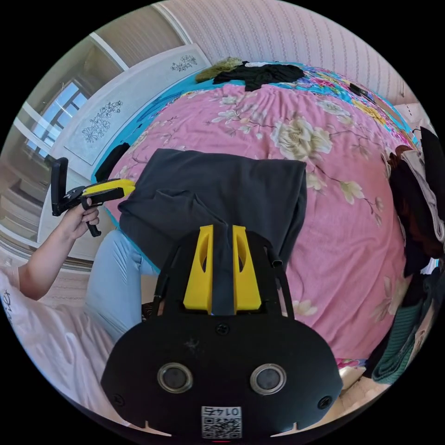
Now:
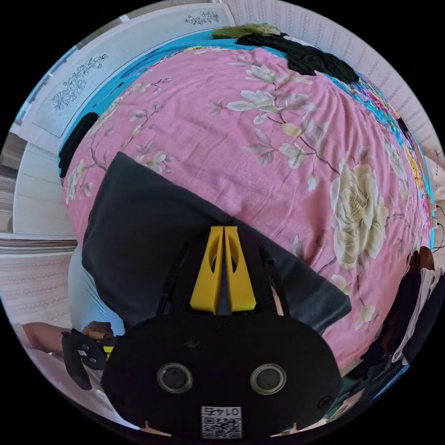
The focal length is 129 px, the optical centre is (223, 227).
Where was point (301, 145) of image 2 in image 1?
[250, 124]
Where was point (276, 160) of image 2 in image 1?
[237, 133]
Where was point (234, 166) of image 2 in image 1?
[218, 140]
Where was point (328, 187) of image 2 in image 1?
[269, 134]
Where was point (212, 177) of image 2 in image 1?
[208, 147]
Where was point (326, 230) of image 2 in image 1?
[272, 149]
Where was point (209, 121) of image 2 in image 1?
[204, 129]
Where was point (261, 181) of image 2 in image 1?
[231, 142]
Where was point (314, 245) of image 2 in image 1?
[266, 155]
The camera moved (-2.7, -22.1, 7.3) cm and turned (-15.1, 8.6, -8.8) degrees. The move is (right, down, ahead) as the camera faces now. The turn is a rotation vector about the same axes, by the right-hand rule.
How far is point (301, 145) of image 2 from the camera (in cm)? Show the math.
In image 1: (250, 124)
Lens distortion: too large to triangulate
Depth ≈ 14.5 cm
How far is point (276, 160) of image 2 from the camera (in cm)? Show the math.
In image 1: (237, 133)
Lens distortion: too large to triangulate
Depth ≈ 14.9 cm
